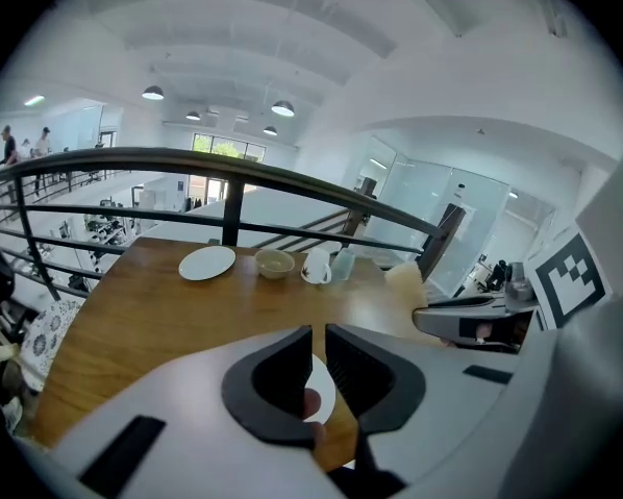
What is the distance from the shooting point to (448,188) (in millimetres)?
2845

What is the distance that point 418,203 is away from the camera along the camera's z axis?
3.490 meters

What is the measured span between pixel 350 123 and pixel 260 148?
3.339m

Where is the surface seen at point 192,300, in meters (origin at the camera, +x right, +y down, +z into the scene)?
(-0.266, 0.112, 0.294)

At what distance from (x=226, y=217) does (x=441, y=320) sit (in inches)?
25.03

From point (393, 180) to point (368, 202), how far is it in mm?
4139

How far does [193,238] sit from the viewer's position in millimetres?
1123

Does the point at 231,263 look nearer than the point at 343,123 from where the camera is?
Yes

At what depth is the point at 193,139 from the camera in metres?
3.551

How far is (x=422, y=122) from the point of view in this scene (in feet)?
4.401

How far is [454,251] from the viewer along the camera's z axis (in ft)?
9.093

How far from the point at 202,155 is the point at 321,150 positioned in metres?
4.136

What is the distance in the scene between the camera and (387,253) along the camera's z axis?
11.272 ft

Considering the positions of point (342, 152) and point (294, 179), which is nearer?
point (294, 179)

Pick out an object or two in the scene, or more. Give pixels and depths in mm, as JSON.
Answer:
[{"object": "sponge", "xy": [401, 282], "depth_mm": 172}, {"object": "white plate", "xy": [322, 390], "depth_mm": 214}]

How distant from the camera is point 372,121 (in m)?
1.966

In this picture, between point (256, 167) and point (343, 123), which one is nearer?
point (256, 167)

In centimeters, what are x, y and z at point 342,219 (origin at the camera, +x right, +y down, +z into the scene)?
(49.1, -48.7, 247.3)
